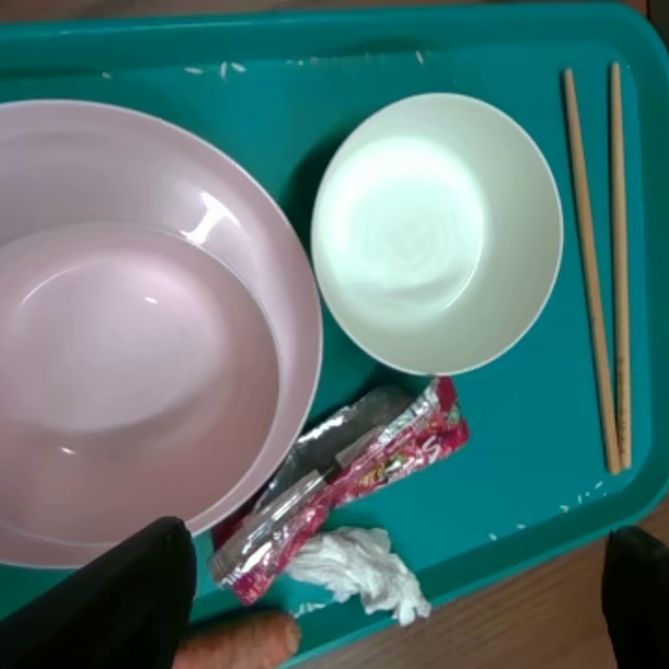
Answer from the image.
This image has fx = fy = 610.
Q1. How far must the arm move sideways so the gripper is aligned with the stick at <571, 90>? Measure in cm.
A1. Right by 9cm

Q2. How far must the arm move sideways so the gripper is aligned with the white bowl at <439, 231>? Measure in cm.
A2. Right by 2cm

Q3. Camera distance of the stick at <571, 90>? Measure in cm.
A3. ~32cm

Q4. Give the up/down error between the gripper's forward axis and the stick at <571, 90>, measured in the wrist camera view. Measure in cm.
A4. Up by 5cm

